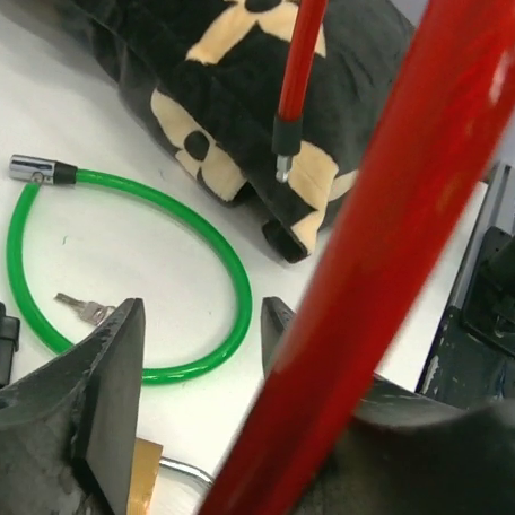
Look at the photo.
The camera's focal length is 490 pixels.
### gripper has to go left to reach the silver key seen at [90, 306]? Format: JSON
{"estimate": true}

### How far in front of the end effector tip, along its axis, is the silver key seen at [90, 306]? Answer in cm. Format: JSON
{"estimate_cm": 12.1}

